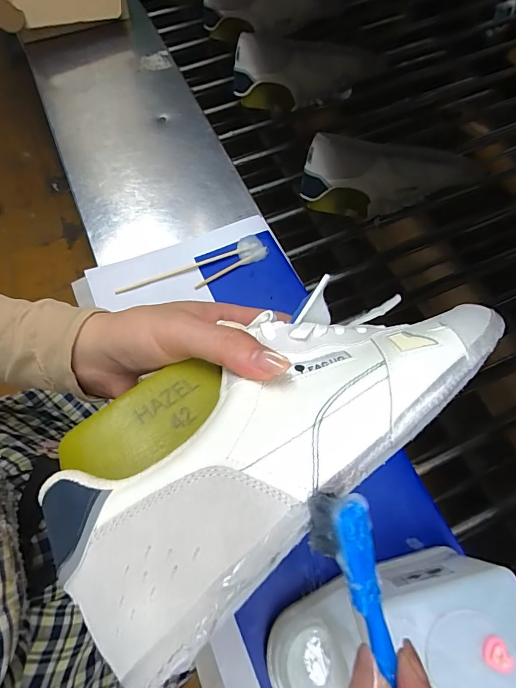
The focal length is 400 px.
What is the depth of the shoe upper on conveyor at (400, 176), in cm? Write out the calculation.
Endpoints: (307, 153), (480, 178)
Physical size ≈ 24.9 cm
Size in the image = √((480 − 307)² + (178 − 153)²) = 175 px
Distance from the camera = focal length × physical size / size in the image = 400 × 24.9 / 175 = 56.9 cm
